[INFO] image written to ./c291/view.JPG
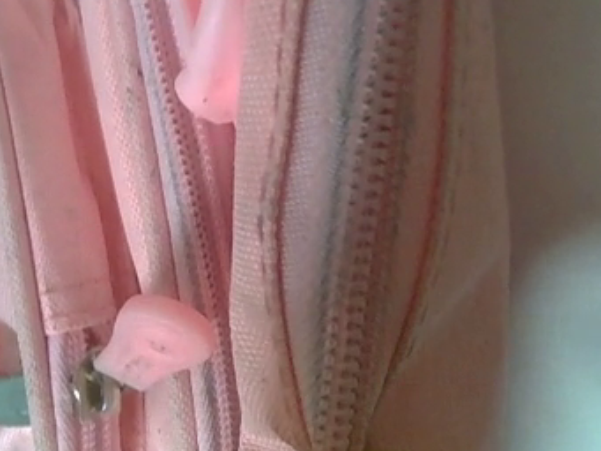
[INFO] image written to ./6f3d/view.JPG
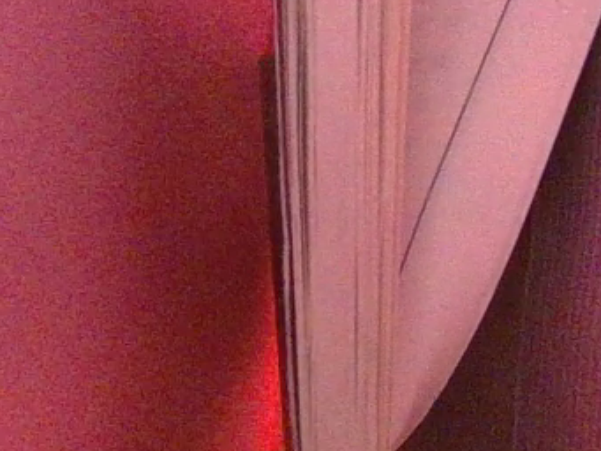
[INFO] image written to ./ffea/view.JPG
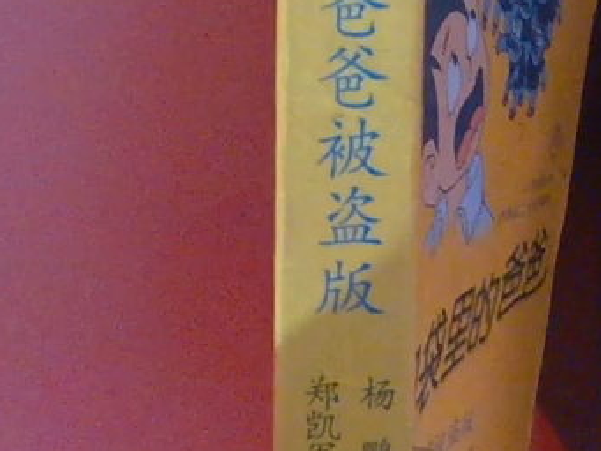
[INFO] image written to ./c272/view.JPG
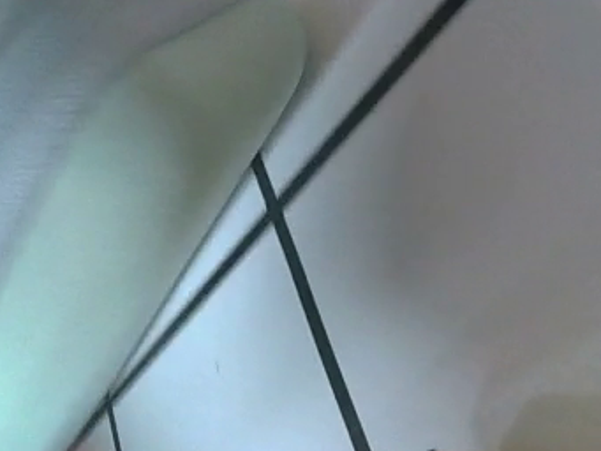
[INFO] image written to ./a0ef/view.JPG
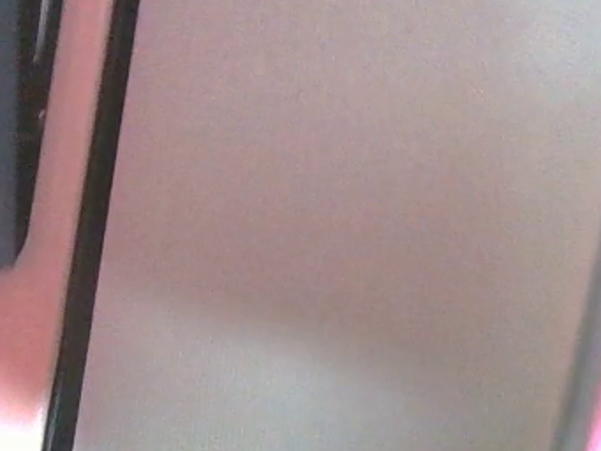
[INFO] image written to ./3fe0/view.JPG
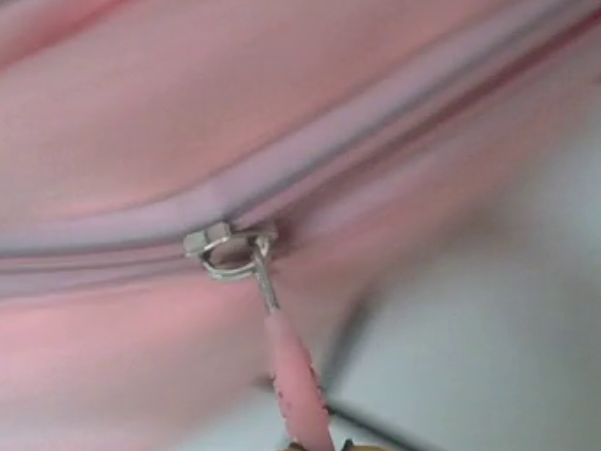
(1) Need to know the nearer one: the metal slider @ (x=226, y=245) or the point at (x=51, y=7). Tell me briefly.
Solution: The metal slider @ (x=226, y=245) is in front.
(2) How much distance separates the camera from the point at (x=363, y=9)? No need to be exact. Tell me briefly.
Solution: I'd estimate 0.17m.
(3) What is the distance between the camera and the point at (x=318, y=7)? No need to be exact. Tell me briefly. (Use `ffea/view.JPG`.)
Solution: The camera is 0.06m from the point at (x=318, y=7).
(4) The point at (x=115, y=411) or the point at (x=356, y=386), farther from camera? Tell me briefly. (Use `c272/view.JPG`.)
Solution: The point at (x=115, y=411) is deeper.
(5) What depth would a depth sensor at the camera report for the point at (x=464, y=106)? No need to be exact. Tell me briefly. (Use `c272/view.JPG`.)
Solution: About 0.11m from the camera.
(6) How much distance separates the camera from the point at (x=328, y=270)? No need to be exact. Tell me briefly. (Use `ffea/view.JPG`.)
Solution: Maybe 0.06m.
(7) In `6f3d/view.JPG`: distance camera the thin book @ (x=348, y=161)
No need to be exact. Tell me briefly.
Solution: Roughly 0.06m from the viewpoint.
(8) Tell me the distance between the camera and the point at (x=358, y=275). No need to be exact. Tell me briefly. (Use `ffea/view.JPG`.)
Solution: Roughly 0.06m from the viewpoint.
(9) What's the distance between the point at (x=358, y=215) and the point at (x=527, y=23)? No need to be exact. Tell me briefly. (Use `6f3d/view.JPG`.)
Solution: I'd say 0.04m.
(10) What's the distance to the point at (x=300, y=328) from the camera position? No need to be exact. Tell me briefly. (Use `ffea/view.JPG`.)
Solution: 0.06m, roughly.
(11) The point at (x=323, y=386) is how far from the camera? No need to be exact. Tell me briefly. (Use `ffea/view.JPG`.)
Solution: 0.06m.
